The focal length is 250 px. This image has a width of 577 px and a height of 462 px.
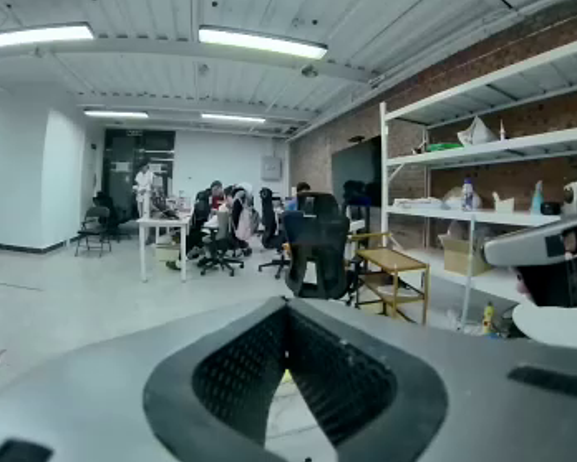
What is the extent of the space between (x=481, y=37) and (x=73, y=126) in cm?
632.7

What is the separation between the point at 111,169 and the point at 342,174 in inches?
200.66

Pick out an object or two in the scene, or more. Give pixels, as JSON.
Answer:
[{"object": "brick wall", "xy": [518, 57]}]

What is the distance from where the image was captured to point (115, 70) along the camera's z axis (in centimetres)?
274.4

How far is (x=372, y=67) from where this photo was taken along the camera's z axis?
289.3 cm

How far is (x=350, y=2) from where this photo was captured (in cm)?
166.1

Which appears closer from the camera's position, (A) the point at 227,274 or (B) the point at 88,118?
(A) the point at 227,274

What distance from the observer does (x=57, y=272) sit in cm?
262.0

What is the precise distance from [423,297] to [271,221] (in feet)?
7.540

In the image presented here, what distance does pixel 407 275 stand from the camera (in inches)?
99.19

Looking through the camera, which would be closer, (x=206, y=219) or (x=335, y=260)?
(x=335, y=260)

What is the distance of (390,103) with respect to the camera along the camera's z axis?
2854 mm

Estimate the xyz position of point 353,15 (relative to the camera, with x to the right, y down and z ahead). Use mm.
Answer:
(675, -2077, 1851)

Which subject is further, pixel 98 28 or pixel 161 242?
pixel 161 242

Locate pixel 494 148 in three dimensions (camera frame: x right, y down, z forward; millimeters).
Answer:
(1266, -444, 1225)

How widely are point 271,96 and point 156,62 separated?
211.8 cm

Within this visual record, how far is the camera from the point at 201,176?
5222 millimetres

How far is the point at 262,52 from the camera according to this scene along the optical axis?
99.74 inches
